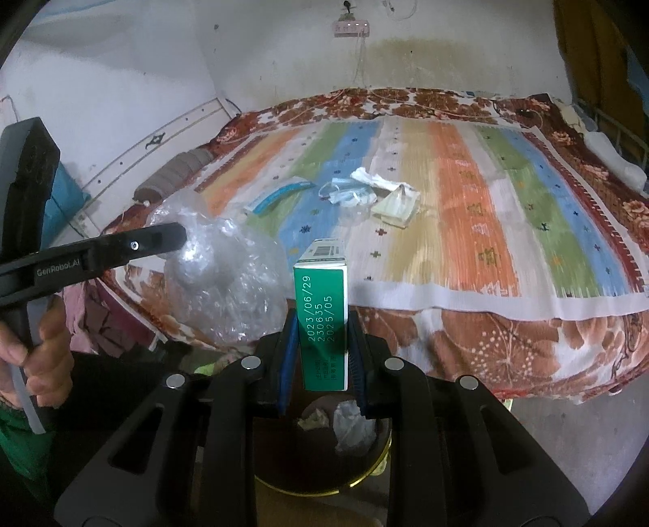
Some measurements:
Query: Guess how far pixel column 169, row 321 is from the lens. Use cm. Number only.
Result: 69.3
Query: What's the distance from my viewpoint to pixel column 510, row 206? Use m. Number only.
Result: 0.405
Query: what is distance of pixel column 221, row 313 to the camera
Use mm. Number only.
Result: 178
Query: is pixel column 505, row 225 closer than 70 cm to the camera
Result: Yes.
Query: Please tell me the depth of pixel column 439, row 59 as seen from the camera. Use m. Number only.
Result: 0.832
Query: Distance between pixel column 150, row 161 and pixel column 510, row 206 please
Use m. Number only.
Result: 1.457
